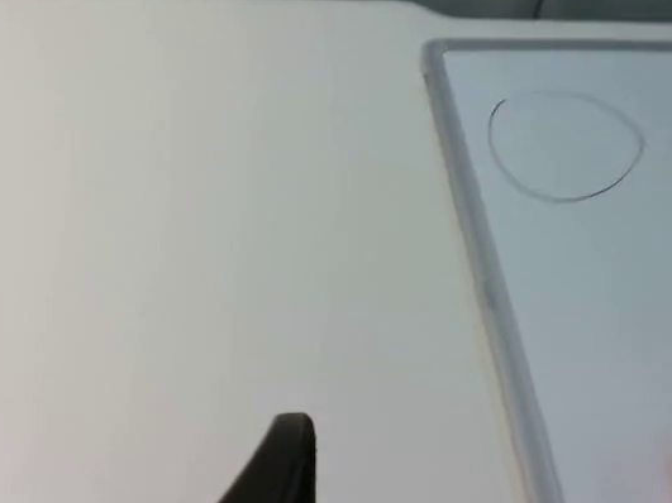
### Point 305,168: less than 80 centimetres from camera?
Yes

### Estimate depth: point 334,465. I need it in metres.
0.432 metres

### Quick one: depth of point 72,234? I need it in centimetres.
53.4 centimetres

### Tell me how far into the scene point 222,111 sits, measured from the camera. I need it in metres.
0.635 metres

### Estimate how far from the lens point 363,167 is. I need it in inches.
23.6 inches

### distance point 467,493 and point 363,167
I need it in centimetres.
26.7 centimetres

